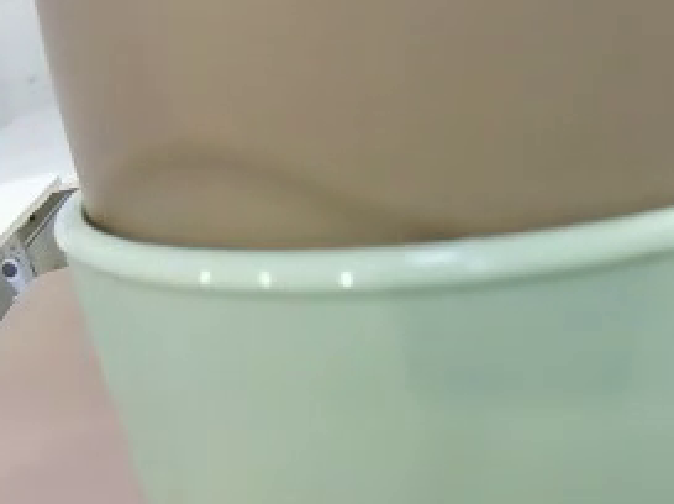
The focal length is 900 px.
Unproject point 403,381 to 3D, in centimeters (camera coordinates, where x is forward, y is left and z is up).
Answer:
(6.1, -0.5, -0.9)

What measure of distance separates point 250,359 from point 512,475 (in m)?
0.02

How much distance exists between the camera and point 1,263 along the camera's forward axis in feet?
4.10

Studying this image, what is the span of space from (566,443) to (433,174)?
0.02 meters

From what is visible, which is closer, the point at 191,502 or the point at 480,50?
the point at 480,50

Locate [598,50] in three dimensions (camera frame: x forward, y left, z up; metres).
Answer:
(0.056, -0.017, 0.013)

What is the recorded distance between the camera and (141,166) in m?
0.07

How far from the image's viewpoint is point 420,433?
62mm

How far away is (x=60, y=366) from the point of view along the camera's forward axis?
29.40 inches

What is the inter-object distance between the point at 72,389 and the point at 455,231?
0.69 metres

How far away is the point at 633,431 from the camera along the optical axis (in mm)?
62

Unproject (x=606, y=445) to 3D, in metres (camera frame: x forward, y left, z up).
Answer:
(0.062, -0.020, -0.014)

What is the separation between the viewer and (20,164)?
7.442ft

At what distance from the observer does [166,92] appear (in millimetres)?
63

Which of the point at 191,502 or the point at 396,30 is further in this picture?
the point at 191,502

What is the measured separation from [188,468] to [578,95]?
0.144 ft

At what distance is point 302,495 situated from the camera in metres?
0.07

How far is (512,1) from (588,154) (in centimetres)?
1.2

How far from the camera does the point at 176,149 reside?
2.54 inches

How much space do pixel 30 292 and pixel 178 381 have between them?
36.46 inches
